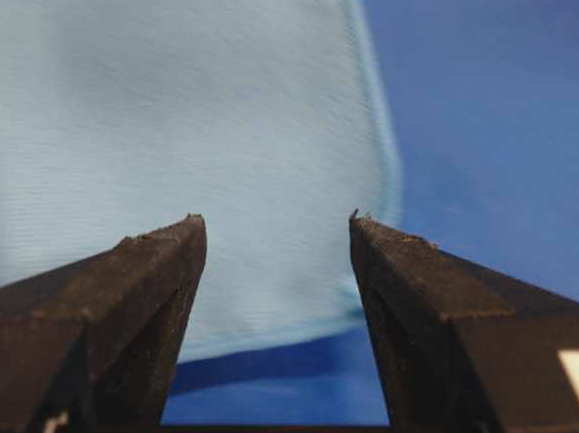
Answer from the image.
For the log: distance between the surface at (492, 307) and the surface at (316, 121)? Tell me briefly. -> roughly 157 millimetres
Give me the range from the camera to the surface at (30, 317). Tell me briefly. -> Depth: 90 millimetres.
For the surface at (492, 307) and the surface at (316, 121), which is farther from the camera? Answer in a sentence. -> The surface at (316, 121) is the farther one.
